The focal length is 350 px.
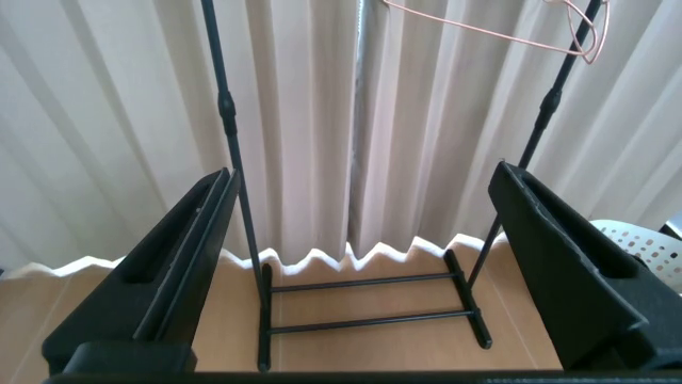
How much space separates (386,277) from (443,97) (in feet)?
2.409

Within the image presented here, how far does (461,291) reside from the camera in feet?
4.364

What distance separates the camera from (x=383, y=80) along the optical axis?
36.70 inches

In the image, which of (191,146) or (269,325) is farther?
(269,325)

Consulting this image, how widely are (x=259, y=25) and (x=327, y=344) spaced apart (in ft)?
3.273

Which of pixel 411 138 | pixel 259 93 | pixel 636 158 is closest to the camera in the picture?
pixel 259 93

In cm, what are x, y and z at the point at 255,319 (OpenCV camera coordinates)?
(-30.1, 46.1, 125.2)

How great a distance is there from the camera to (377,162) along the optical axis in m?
1.125

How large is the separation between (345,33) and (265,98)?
0.269m

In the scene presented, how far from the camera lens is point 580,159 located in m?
1.218

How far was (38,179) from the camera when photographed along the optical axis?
1077mm

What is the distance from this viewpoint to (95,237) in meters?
1.278

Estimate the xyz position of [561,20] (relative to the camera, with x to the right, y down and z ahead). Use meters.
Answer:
(0.587, -0.450, 0.918)

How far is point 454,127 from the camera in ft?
3.679

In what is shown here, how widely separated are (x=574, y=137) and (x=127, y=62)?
1359 millimetres

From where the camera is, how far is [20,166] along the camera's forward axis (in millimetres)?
1042

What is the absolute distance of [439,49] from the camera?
0.896 m

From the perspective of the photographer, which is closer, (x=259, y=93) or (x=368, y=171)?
(x=259, y=93)

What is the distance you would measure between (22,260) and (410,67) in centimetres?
158.2

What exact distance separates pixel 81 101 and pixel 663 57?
1.618 metres

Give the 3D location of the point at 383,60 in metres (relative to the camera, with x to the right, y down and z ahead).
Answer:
(0.112, -0.333, 0.887)

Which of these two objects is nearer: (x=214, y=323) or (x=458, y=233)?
(x=214, y=323)

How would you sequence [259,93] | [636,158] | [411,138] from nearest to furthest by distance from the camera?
[259,93]
[411,138]
[636,158]
